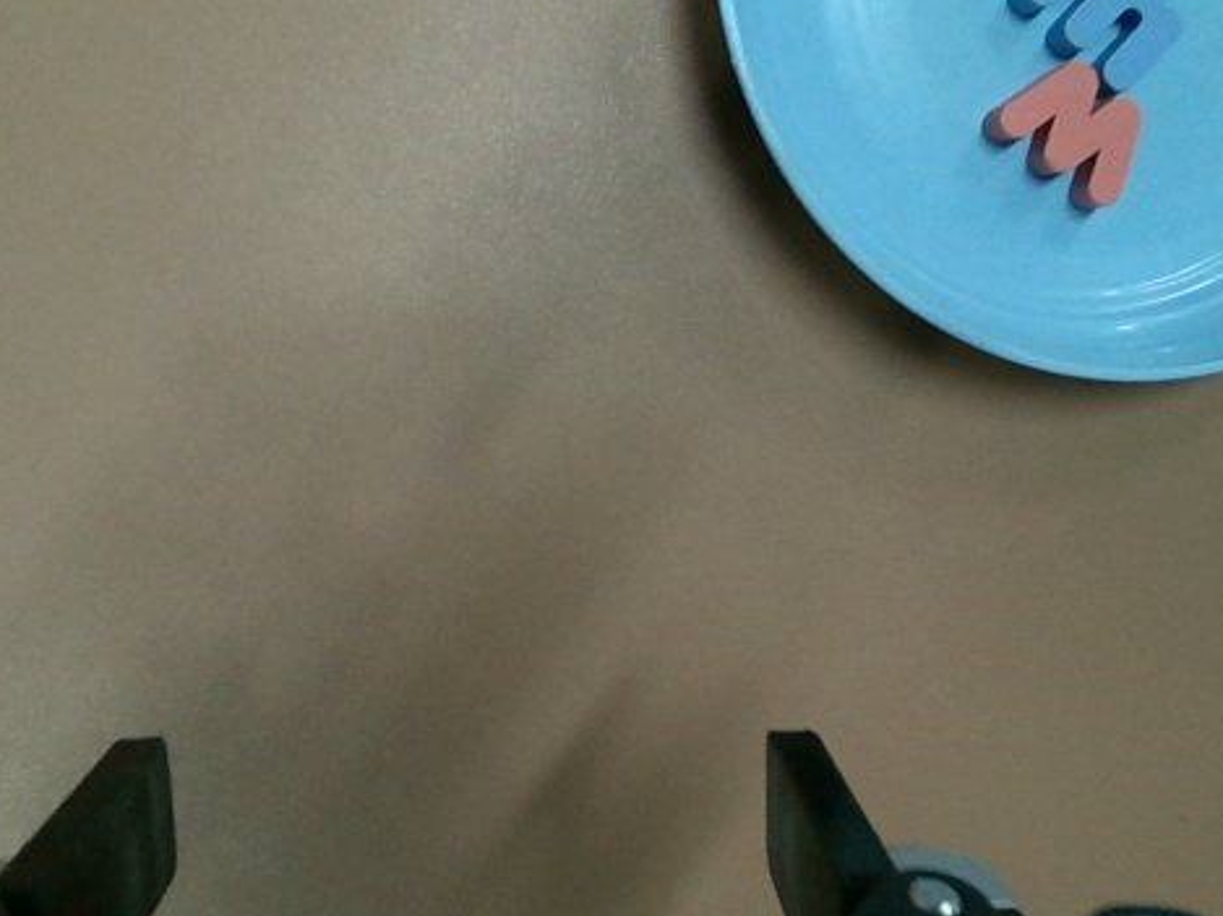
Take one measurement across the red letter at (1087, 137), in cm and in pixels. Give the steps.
Physical size ≈ 3.3 cm
Edge pixels: (1024, 90), (1130, 170)
Size in the image = √((1130 − 1024)² + (170 − 90)²) = 133 px
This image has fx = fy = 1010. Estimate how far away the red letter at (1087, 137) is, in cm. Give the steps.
Distance from the camera = focal length × physical size ÷ size in the image = 1010 × 3.3 ÷ 133 = 25.1 cm
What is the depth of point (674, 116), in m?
0.240
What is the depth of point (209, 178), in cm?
23.3
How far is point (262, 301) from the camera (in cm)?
23.5
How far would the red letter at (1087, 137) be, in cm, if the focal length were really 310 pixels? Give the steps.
Distance from the camera = focal length × physical size ÷ size in the image = 310 × 3.3 ÷ 133 = 7.7 cm
